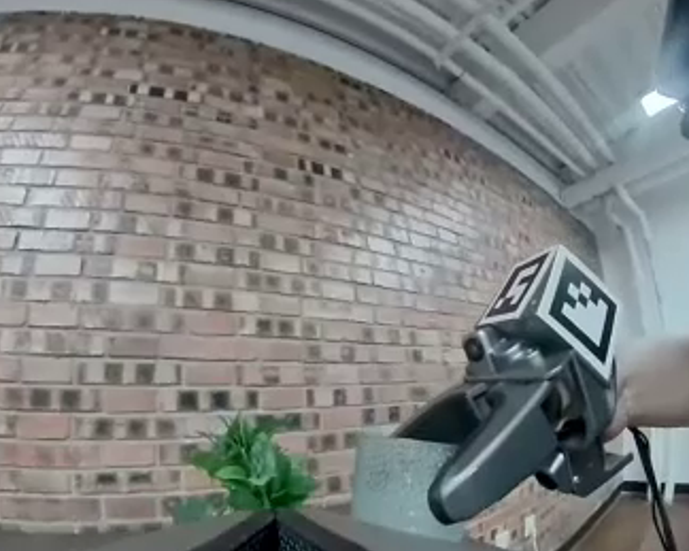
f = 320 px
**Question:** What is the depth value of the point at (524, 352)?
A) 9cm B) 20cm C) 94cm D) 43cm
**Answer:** B

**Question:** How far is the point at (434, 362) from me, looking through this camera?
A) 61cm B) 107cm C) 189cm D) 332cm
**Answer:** B

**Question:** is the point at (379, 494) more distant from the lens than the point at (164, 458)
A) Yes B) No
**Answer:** B

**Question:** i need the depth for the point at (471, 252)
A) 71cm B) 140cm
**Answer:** B

